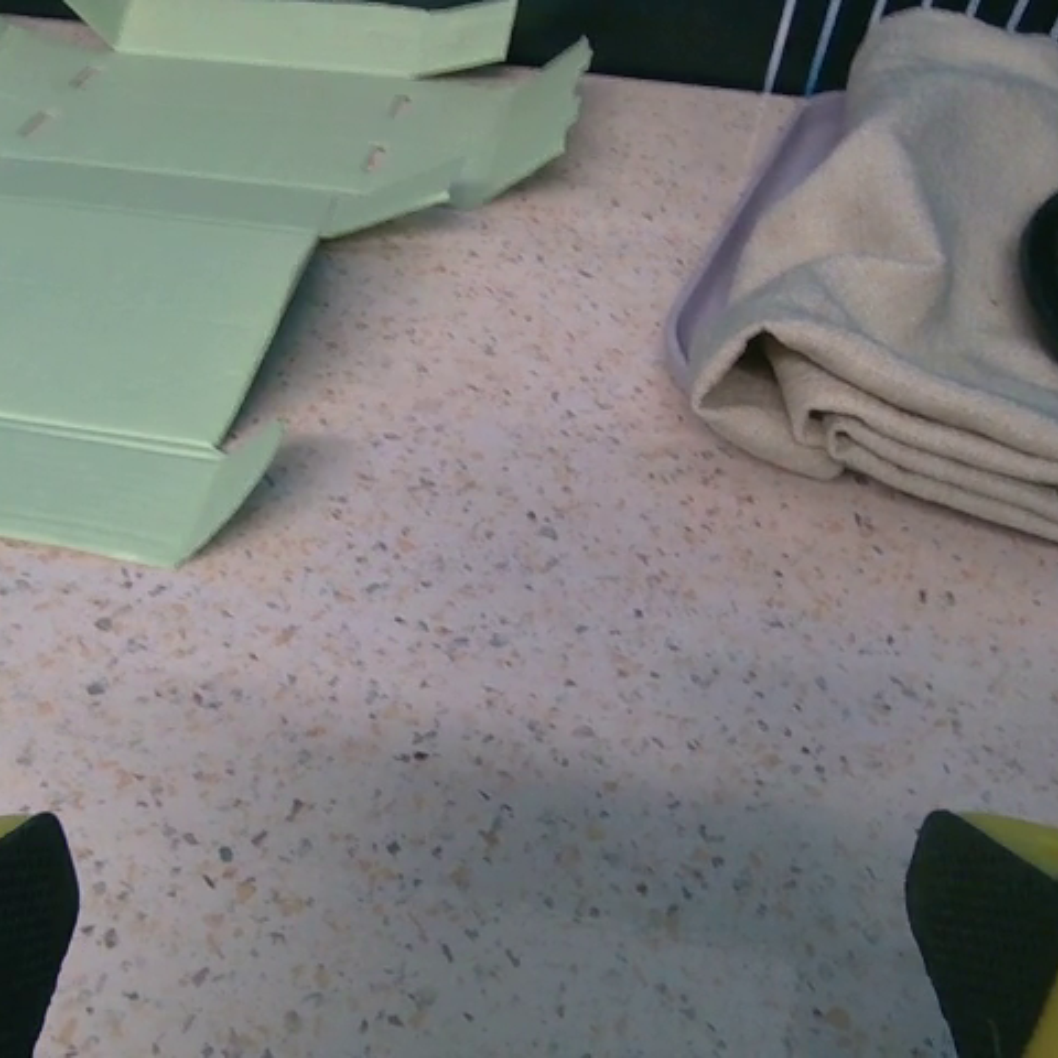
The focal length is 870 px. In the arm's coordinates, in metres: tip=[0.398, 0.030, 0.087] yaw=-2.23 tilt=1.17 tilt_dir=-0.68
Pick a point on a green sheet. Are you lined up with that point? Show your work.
Green sheet: pixel (16, 351)
Where the gripper would land if lowered straight down: (469, 1020)
Gap right in the picture ≈ -0.141 m
Gap up in the picture ≈ 0.182 m
Picture right, in the arm's axes = (cos(yaw), sin(yaw)) = (cos(-2.23), sin(-2.23)) = (-0.612, -0.790)
Picture up, in the arm's axes = (-sin(yaw), cos(yaw)) = (0.790, -0.612)
Move = gap right * picture right + gap up * picture up = -0.141 * (-0.612, -0.790) + 0.182 * (0.790, -0.612) = (0.230, 0.000) m
New position = tip + move = (0.398, 0.030) + (0.230, 0.000) = (0.628, 0.030) m
Length of the move = sqrt(0.230^2 + 0.000^2) = 0.230 m
Lined up (within 0.02 m)? 0.230 >= 0.02, so no
